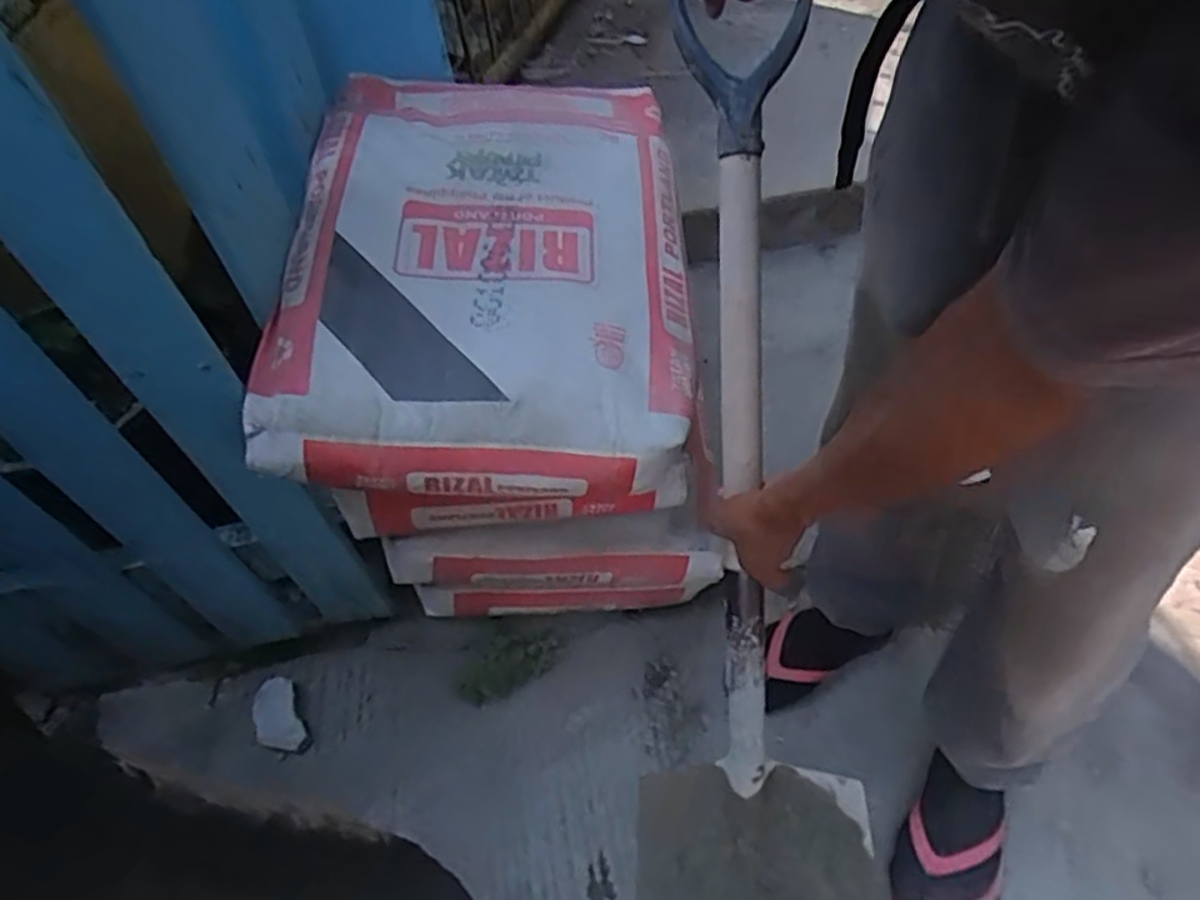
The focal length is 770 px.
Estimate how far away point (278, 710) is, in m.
1.070
